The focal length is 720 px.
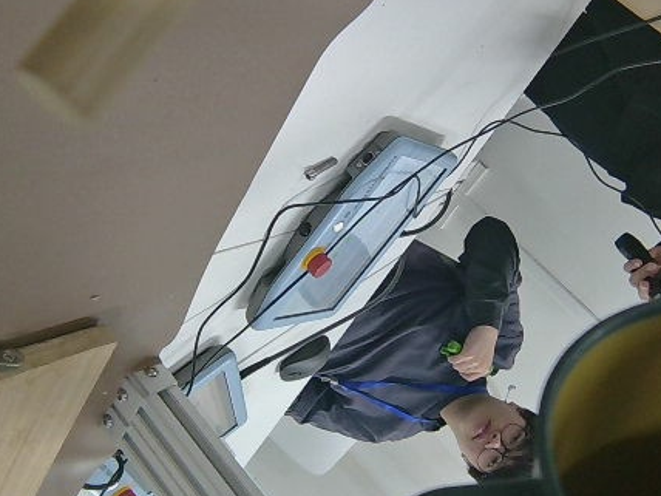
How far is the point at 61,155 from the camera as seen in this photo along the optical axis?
30.0 cm

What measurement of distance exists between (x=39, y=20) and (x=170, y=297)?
282 mm

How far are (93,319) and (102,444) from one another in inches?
10.22

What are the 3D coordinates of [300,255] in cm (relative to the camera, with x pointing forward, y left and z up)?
(75.2, 3.1, -0.8)

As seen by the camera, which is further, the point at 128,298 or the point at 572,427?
the point at 128,298

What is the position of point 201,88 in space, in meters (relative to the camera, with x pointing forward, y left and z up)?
(0.342, 0.061, 0.075)

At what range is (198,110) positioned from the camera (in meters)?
0.352

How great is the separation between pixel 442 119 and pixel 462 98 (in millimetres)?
34

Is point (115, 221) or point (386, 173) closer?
point (115, 221)

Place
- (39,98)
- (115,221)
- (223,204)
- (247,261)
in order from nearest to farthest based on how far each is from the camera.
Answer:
1. (39,98)
2. (115,221)
3. (223,204)
4. (247,261)

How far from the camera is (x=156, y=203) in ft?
1.251

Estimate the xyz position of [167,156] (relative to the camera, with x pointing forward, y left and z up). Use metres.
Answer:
(0.359, 0.080, 0.045)

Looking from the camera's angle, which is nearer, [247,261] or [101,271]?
[101,271]

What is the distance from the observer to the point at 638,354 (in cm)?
15.1

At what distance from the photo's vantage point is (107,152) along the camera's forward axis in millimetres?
322

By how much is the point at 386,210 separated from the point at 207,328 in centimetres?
24.7

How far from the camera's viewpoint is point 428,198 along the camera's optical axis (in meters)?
0.918

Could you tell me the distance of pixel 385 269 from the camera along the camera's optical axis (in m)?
1.060

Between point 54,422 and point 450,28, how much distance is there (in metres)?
0.476

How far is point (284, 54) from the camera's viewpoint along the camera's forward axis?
37.6 centimetres

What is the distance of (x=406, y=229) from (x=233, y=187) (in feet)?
1.911

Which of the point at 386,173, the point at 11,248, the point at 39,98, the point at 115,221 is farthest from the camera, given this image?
the point at 386,173

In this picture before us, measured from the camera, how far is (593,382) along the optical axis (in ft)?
0.496
